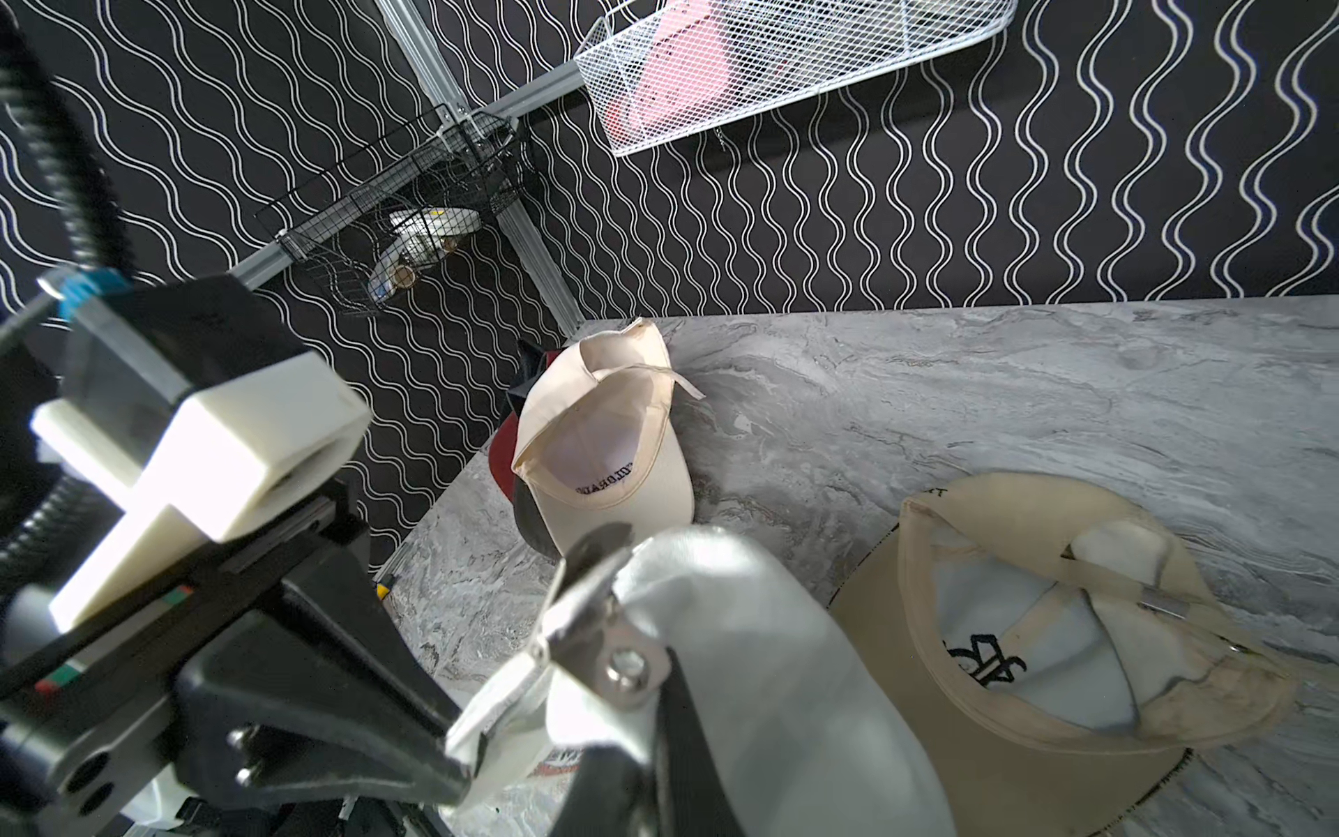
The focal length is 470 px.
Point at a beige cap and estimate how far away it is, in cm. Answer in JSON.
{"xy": [597, 460], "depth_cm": 56.5}
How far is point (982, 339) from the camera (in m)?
0.554
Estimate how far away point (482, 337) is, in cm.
91.6
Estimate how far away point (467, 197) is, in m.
0.772
